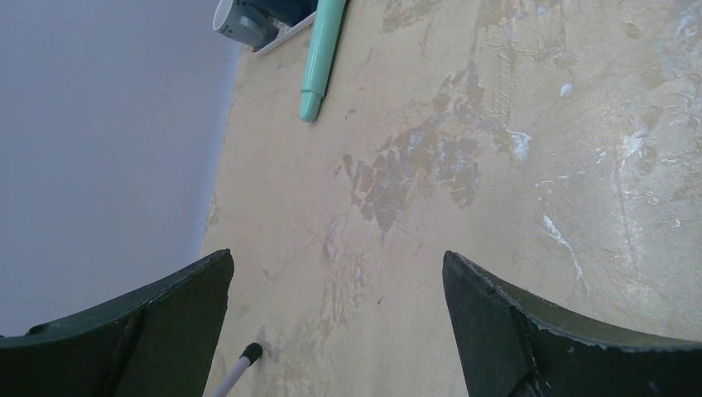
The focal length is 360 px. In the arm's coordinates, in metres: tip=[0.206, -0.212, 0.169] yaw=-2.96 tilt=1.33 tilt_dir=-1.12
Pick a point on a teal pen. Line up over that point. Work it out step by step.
Teal pen: at (323, 31)
Going straight down, the gripper lands at: (506, 291)
Gap right in the picture ≈ -0.167 m
Gap up in the picture ≈ 0.337 m
Picture right, in the arm's axes = (cos(yaw), sin(yaw)) = (cos(-2.96), sin(-2.96)) = (-0.984, -0.181)
Picture up, in the arm's axes = (-sin(yaw), cos(yaw)) = (0.181, -0.984)
Move = gap right × picture right + gap up × picture up = -0.167 × (-0.984, -0.181) + 0.337 × (0.181, -0.984) = (0.225, -0.301) m
New position = tip + move = (0.206, -0.212) + (0.225, -0.301) = (0.431, -0.513) m
Distance to move = √(0.225² + (-0.301)²) = 0.376 m
Lined up before the move (within 0.02 m)? 0.376 ≥ 0.02, so no
